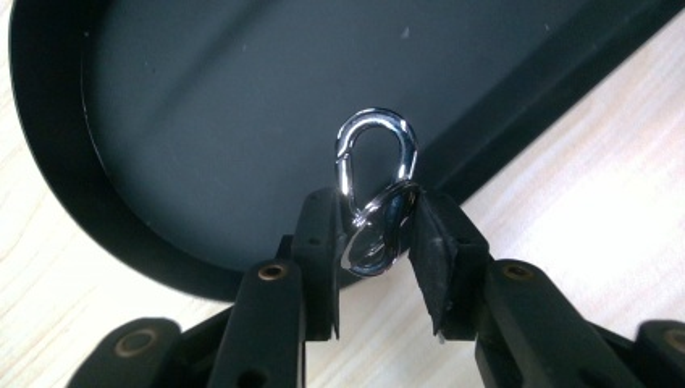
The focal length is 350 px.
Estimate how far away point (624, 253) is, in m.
0.156
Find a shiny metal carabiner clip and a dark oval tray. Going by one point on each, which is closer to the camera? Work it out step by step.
Shiny metal carabiner clip: pixel (374, 222), depth ≈ 10.5 cm
Dark oval tray: pixel (189, 99), depth ≈ 14.0 cm
Comparison: 10.5 < 14.0
Closer to the camera: shiny metal carabiner clip
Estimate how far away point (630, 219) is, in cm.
15.4
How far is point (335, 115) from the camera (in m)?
0.142
